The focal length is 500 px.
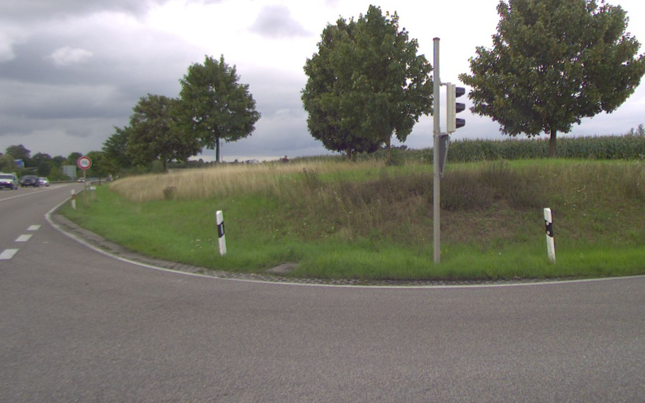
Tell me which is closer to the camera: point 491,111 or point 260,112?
point 491,111

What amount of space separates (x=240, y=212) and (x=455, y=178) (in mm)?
6103

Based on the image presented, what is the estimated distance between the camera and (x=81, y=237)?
1311 centimetres

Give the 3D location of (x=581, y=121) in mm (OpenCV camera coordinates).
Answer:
(12240, -3671, 22506)

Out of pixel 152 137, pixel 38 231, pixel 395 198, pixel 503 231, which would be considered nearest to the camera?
pixel 503 231

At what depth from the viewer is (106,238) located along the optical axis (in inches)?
511

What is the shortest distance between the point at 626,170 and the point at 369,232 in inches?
337

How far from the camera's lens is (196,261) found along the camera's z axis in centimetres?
938

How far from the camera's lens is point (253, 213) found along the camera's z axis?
14.0 meters

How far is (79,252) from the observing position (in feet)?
35.3

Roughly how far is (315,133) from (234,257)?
3359 centimetres

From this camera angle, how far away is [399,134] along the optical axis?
18.7 meters

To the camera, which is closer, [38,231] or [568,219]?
[568,219]

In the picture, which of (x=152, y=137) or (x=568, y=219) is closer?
(x=568, y=219)

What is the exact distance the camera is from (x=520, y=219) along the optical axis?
11785 mm

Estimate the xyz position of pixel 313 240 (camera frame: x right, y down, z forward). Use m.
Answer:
(-0.18, 0.84, 11.35)

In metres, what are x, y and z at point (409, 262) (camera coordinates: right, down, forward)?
(1.44, 0.97, 8.14)

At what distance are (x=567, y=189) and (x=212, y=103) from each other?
30925 mm

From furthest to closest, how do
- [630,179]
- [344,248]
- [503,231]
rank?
[630,179] > [503,231] > [344,248]

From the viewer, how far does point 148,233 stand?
13.0 meters

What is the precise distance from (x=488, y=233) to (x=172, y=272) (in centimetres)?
691

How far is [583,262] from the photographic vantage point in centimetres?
807

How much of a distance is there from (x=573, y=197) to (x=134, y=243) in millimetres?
10980
